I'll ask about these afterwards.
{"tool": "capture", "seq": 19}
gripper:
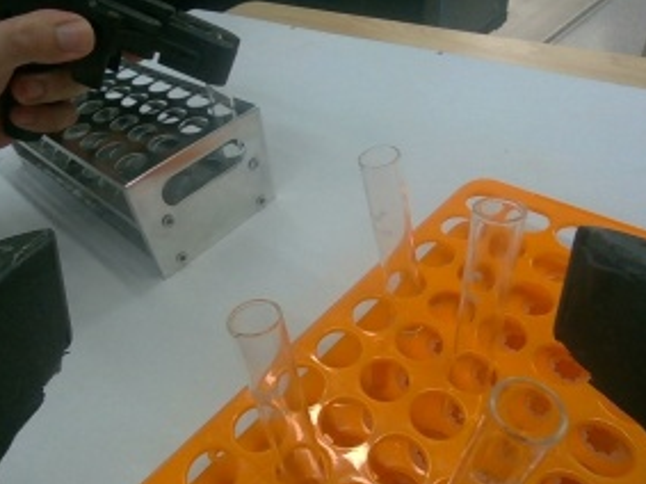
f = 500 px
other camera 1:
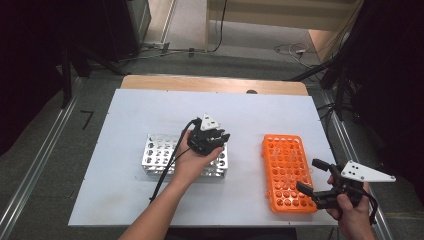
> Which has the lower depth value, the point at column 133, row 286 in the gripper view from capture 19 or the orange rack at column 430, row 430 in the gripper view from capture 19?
the orange rack at column 430, row 430 in the gripper view from capture 19
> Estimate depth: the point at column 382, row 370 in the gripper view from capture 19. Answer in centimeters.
19.5 cm
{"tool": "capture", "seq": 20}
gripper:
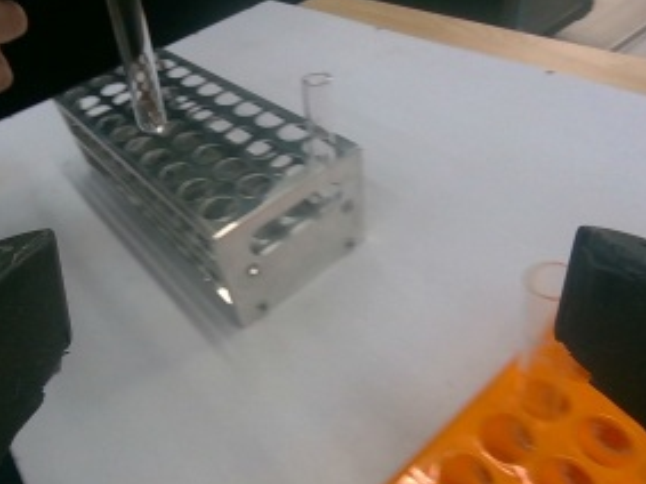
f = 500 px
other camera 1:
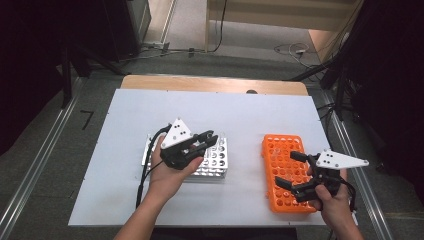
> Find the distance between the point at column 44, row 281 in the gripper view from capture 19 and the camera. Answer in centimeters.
7.5 cm
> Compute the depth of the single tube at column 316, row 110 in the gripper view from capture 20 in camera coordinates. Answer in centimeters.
26.7 cm
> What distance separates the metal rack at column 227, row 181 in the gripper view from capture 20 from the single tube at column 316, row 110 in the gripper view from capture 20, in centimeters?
6.1 cm
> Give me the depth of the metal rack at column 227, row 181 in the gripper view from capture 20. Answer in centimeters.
26.8 cm
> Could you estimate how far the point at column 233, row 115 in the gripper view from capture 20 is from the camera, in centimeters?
31.8 cm
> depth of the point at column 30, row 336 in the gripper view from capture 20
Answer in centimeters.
7.1 cm
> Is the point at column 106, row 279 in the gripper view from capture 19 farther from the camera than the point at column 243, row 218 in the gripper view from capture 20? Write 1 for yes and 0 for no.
1
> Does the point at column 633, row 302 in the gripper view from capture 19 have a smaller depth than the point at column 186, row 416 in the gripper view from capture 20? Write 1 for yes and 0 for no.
1
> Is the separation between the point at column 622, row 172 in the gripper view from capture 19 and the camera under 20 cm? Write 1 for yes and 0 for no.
0
